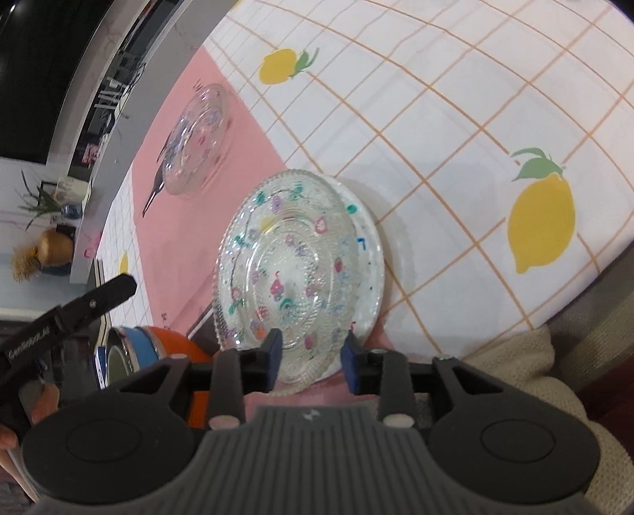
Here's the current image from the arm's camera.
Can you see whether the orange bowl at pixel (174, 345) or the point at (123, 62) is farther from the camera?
Farther: the point at (123, 62)
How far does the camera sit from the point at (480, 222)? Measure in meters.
About 0.139 meters.
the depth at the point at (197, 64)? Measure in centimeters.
Looks like 38.3 centimeters.
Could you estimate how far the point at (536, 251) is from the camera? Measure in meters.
Around 0.119 meters.
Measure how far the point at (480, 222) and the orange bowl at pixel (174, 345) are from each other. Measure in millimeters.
Roughly 233 millimeters in a straight line.
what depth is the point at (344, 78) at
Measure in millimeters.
Depth: 199 millimeters.
